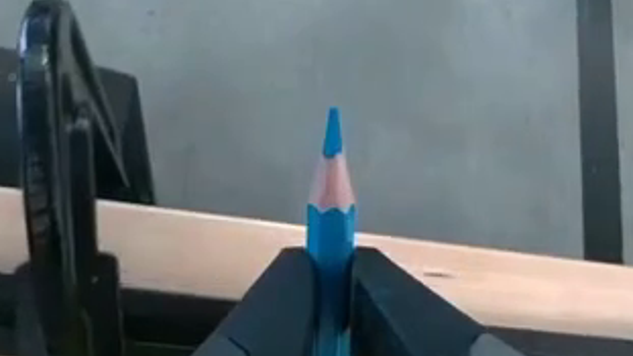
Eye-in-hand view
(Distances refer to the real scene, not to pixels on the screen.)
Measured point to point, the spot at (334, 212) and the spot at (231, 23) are 1.011 meters apart.
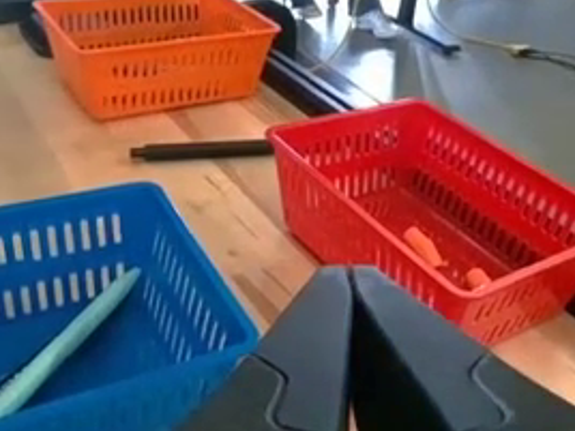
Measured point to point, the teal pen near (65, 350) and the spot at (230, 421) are 0.232 meters apart.
